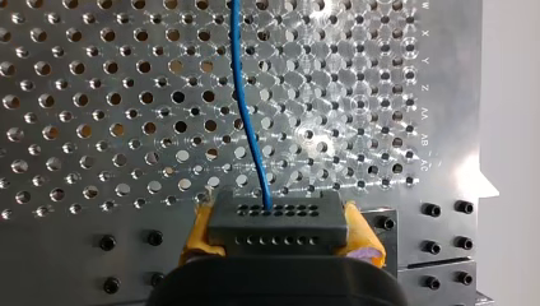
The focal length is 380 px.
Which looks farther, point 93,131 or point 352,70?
point 352,70

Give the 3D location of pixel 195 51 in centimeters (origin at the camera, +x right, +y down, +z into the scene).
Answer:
(-5.1, -7.4, 25.5)

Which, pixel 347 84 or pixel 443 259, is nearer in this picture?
pixel 347 84

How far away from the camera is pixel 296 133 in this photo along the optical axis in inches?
10.84

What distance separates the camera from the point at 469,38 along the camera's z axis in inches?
11.61

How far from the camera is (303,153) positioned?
0.28 metres

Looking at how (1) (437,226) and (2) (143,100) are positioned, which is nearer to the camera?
(2) (143,100)

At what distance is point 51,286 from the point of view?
10.00 inches

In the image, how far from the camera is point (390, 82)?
28.6 cm

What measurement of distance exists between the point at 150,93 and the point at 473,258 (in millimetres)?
284

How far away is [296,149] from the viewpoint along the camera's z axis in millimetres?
279

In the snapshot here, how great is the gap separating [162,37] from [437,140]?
21.6 cm

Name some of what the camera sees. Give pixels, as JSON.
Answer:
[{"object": "black connector", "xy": [277, 222]}, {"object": "blue cable", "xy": [247, 121]}]

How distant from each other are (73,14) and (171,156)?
0.345 feet

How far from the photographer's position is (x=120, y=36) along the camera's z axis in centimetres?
24.5

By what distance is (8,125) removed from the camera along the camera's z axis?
238 mm

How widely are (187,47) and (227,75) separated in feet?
0.10

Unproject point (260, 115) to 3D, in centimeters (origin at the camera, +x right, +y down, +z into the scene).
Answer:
(-0.8, -3.4, 26.9)
